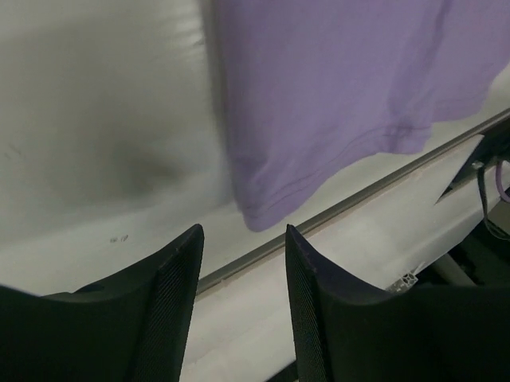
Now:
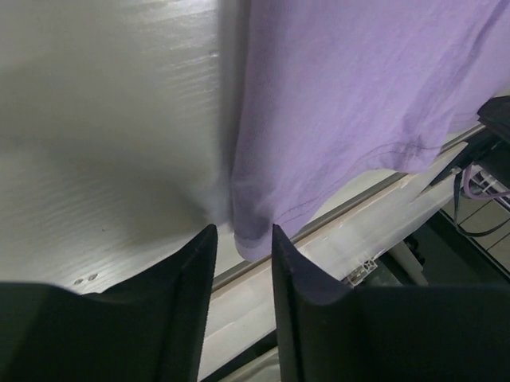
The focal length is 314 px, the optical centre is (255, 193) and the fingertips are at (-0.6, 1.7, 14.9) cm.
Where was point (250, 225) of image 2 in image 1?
[250, 198]
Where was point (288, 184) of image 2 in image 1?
[280, 160]
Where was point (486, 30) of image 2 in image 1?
[444, 15]
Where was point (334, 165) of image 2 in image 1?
[325, 144]
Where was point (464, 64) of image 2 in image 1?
[431, 47]
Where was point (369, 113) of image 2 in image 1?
[349, 95]
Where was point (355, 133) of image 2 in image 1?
[340, 114]
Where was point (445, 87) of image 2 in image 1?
[419, 69]
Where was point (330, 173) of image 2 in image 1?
[322, 151]
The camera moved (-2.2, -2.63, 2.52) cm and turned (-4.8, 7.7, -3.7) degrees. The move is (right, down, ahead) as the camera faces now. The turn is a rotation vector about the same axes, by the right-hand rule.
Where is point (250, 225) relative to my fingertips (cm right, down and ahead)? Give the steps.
In image 1: (250, 198)
Lens distortion: small
Without the rotation = (250, 198) rotated by (4.8, -7.7, 3.7) degrees = (208, 170)
Parallax in y = 170 - 225 = -55 px
Pixels from centre = 170 - 193 = -23 px
Depth = (focal length · move down - pixels from centre · move ahead) / parallax = (314 · (-2.63) - (-23) · 2.52) / (-55) = (-825.82 - (-57.96)) / (-55) = -767.86 / (-55) = 14.0 cm
Right of the camera = (x - centre x) · depth / focal length = (250 - 255) · 14.0 / 314 = -0.2 cm
Down from the camera = (y - centre y) · depth / focal length = (225 - 193) · 14.0 / 314 = 1.4 cm
From the fingertips = (right, down, depth) - fingertips = (-0.2, 1.4, 14.0) - (-0.6, 1.7, 14.9) = (0.4, -0.3, -0.9) cm
If I closed now, would that point be between the fingertips? yes
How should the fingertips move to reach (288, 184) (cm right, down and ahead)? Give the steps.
In image 1: (280, 160)
Lens distortion: small
Without the rotation = (280, 160) rotated by (4.8, -7.7, 3.7) degrees = (241, 134)
Parallax in y = 134 - 184 = -50 px
Pixels from centre = 134 - 193 = -59 px
Depth = (focal length · move down - pixels from centre · move ahead) / parallax = (314 · (-2.63) - (-59) · 2.52) / (-50) = (-825.82 - (-148.68)) / (-50) = -677.14 / (-50) = 13.5 cm
Right of the camera = (x - centre x) · depth / focal length = (288 - 255) · 13.5 / 314 = 1.4 cm
Down from the camera = (y - centre y) · depth / focal length = (184 - 193) · 13.5 / 314 = -0.4 cm
From the fingertips = (right, down, depth) - fingertips = (1.4, -0.4, 13.5) - (-0.6, 1.7, 14.9) = (2.0, -2.1, -1.4) cm
If I closed now, would that point be between the fingertips? no
